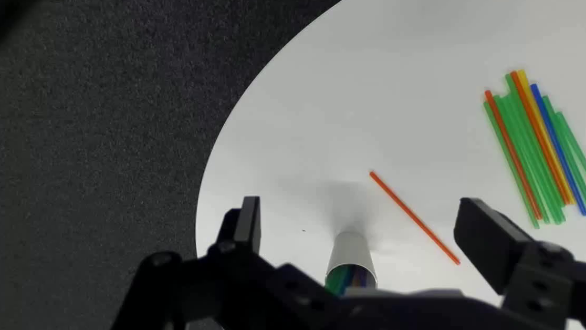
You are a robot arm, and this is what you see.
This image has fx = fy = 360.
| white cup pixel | (352, 253) |
